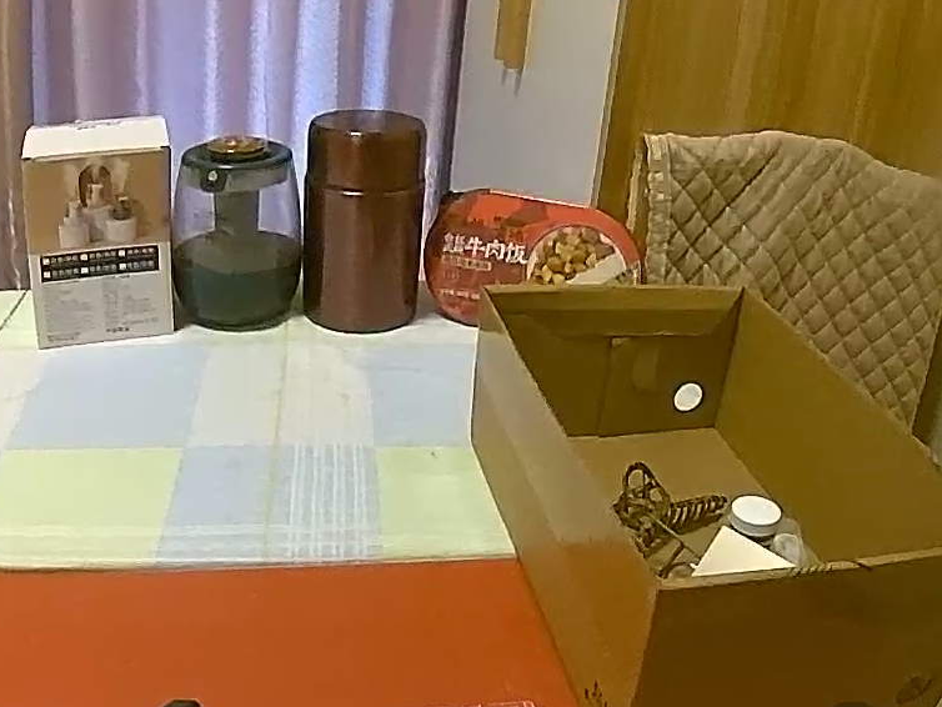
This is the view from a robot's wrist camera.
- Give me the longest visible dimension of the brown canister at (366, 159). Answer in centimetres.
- close to 20.6 centimetres
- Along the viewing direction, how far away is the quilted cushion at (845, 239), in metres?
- Maybe 0.978 metres.
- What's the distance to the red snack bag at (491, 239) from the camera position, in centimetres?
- About 85.9 centimetres.
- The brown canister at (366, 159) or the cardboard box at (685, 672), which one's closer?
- I'd say the cardboard box.
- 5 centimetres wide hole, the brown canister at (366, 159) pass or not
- no
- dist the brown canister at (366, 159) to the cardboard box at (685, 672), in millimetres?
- Roughly 555 millimetres in a straight line.
